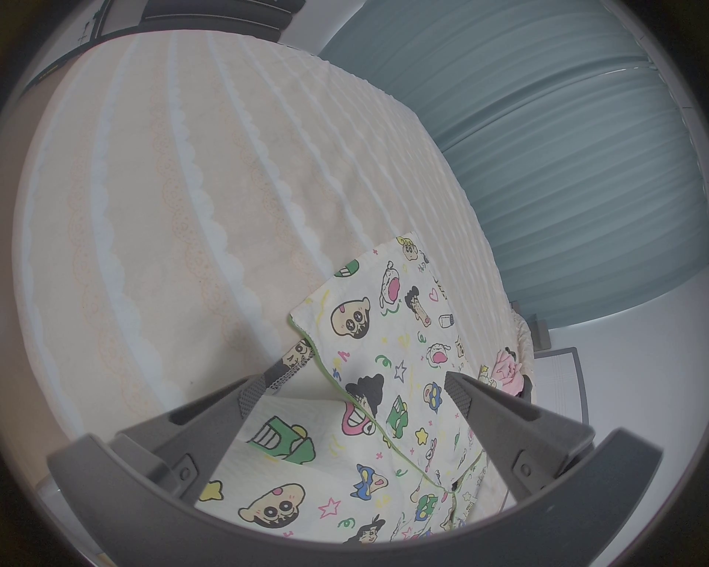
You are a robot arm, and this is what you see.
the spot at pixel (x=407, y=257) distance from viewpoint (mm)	284
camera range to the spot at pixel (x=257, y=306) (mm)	133
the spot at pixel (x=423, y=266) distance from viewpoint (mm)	307
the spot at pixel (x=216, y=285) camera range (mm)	117
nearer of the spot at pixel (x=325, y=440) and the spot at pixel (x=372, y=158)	spot at pixel (x=325, y=440)
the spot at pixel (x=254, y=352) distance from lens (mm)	122
